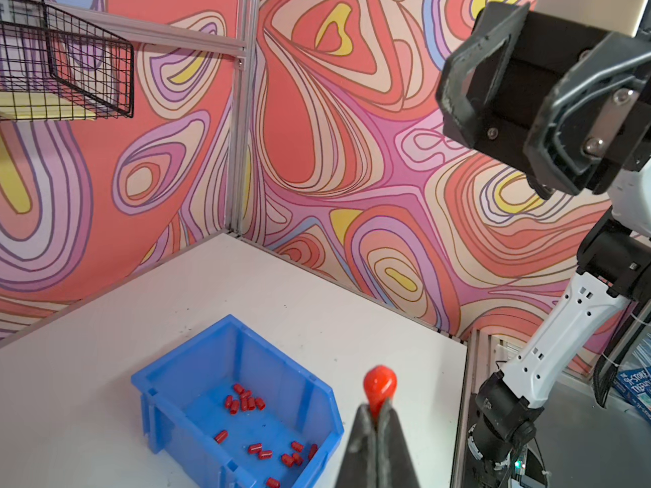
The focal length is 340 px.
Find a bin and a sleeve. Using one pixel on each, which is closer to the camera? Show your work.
Bin: at (186, 445), depth ~ 41.5 cm
Sleeve: at (380, 387), depth ~ 9.6 cm
Compare the depths: 9.6 < 41.5
Closer: sleeve
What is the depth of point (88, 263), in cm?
65.5
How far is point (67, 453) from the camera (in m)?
0.43
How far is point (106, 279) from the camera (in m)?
0.70
